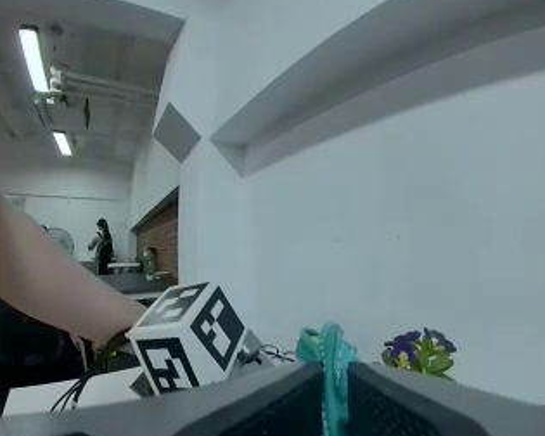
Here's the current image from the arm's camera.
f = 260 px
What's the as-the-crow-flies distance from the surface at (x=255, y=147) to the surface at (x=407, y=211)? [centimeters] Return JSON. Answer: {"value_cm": 75.3}
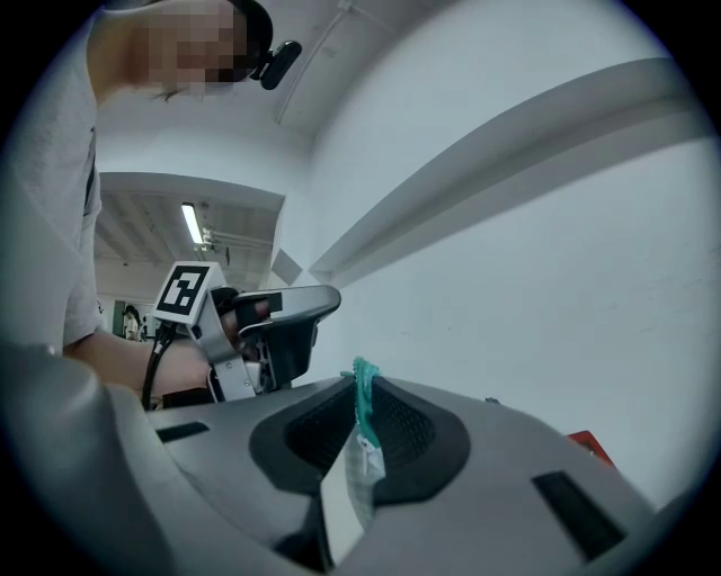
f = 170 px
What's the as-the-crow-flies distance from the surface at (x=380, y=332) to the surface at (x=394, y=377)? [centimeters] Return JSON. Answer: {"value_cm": 19.8}
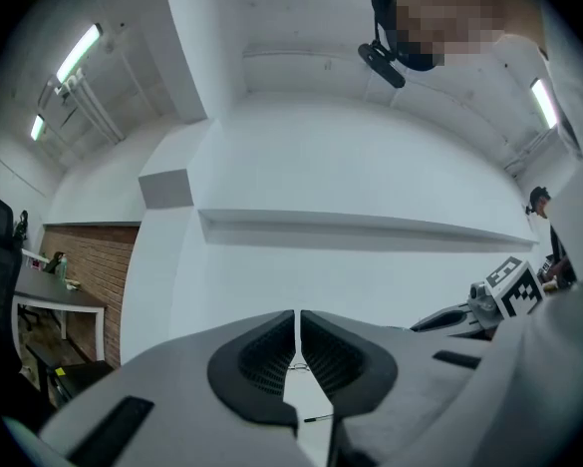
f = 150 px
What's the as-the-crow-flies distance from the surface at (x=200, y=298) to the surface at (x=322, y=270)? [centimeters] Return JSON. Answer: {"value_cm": 70.3}
